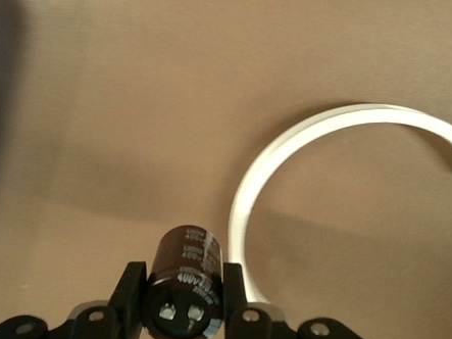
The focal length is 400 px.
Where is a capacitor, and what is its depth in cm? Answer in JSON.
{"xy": [184, 288], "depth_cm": 13.6}
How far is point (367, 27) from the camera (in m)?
0.217
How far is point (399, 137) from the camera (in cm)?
23.0
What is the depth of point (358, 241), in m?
0.247
